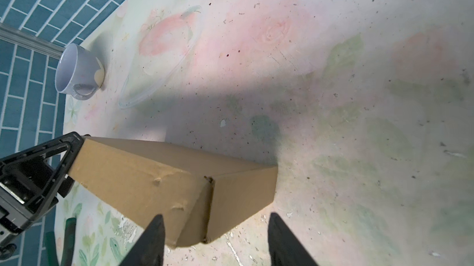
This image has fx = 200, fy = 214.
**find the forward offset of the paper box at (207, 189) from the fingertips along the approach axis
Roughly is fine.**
I'd say 3 cm.

